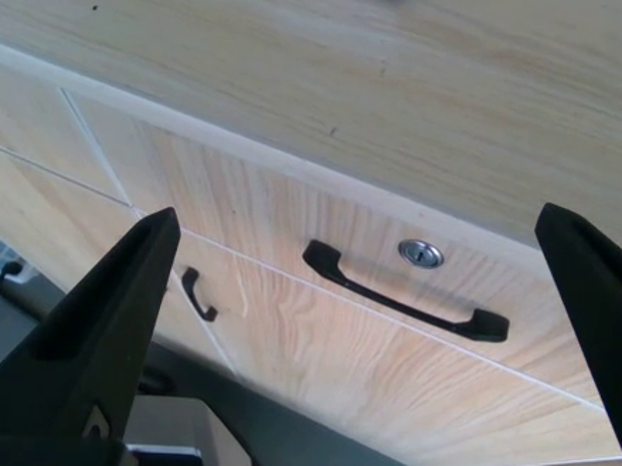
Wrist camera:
**Question:** How much further away from here is the spot at (301, 461) than the spot at (116, 349) (centimetres)? Roughly is fine.
**Answer:** 87 cm.

**Question:** How far away does the spot at (264, 446) sit from the point where this was shot (centimetres)? Roughly is fine.
**Answer:** 96 cm.

**Question:** Distance of the spot at (108, 367) from camera < 20 cm?
**Answer:** Yes.

**Question:** Along the optical axis, what's the offset from the spot at (10, 373) to the spot at (600, 322) (centimetres)? Roughly is fine.
**Answer:** 2 cm.

**Question:** Determine the distance from the spot at (108, 367) to the spot at (111, 16). [centimetres] Roughly is fine.
**Answer:** 28 cm.

**Question:** For the log: distance between the spot at (264, 446) and the spot at (116, 349) (centimetres)? Roughly is fine.
**Answer:** 98 cm.

**Question:** dist the spot at (600, 322) to the spot at (10, 373) (centimetres)? Roughly is fine.
**Answer:** 11 cm.

**Question:** Give the depth of the spot at (111, 16) relative to the camera. [centimetres] Roughly is fine.
**Answer:** 29 cm.

